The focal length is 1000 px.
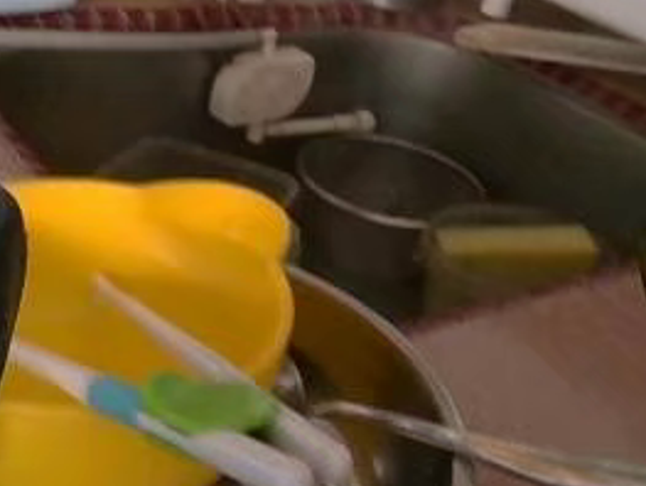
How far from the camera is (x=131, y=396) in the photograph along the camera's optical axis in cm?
21.5

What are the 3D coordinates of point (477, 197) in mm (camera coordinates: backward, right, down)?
(-732, 113, -34)

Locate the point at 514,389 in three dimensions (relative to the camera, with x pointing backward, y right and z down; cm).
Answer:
(-36.2, 6.7, 5.1)

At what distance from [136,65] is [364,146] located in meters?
0.209

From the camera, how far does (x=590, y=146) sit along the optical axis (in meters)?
0.686

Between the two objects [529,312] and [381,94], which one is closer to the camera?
[529,312]

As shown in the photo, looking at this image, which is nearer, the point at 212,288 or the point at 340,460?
the point at 340,460

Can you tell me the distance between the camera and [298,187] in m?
0.659

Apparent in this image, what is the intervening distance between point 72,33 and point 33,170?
16.1 centimetres

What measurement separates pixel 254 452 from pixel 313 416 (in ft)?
0.353

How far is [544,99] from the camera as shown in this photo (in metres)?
0.709

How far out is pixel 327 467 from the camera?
0.215 meters

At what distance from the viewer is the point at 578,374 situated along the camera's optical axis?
0.381 m

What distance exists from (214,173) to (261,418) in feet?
1.505

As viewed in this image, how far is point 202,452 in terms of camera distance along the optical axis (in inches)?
8.13

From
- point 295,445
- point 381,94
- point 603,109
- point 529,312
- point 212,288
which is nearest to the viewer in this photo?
point 295,445

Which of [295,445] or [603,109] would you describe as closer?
[295,445]

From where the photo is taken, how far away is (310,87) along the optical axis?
0.729 meters

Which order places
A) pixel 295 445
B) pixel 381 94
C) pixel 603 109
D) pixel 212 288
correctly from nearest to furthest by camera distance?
1. pixel 295 445
2. pixel 212 288
3. pixel 603 109
4. pixel 381 94

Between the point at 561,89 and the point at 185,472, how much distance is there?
531mm

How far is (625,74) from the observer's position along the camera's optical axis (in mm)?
713

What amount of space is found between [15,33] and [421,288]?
0.977ft

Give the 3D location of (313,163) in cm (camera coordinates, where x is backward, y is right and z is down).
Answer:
(-72.4, -0.7, -5.9)
